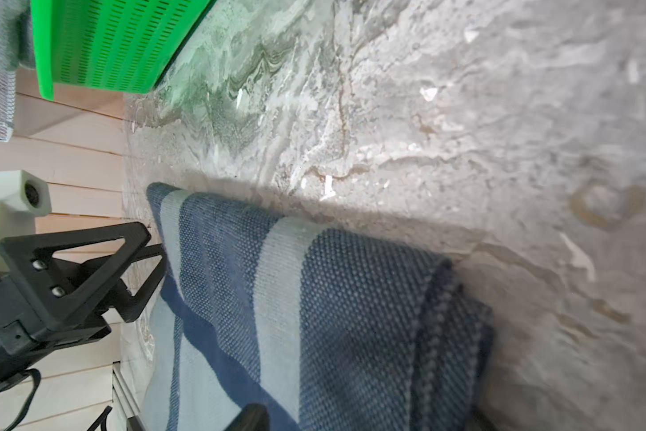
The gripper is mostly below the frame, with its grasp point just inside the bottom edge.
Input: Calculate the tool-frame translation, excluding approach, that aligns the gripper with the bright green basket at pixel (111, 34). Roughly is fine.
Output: 22 cm to the left and 13 cm up.
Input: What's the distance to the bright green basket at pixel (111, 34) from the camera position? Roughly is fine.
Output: 26 cm.
